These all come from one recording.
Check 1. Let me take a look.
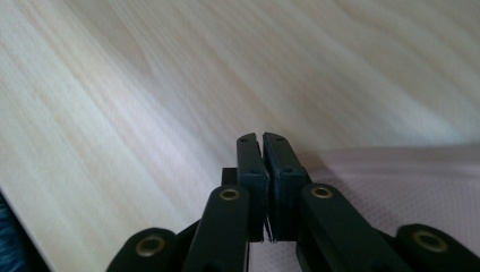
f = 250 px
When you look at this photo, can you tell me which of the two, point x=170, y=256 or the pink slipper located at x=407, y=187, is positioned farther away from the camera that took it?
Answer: The pink slipper located at x=407, y=187
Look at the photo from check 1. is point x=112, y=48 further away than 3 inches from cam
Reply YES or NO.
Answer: YES
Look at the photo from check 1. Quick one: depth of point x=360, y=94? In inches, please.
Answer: 5.2 inches
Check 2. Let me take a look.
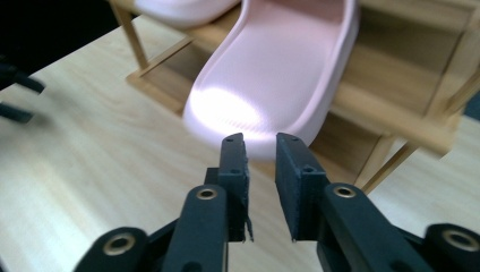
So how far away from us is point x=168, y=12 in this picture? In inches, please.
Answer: 8.9 inches
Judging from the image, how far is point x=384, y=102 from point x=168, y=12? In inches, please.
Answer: 8.0 inches
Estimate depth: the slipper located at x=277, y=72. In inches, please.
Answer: 7.9 inches
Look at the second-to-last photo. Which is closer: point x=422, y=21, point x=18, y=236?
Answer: Point x=422, y=21
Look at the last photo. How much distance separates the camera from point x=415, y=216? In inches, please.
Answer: 12.7 inches
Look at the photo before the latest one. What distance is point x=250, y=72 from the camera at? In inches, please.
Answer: 5.6 inches
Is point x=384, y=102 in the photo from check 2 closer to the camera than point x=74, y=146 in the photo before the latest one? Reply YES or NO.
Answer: NO
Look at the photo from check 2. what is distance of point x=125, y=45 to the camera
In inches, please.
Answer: 21.9 inches
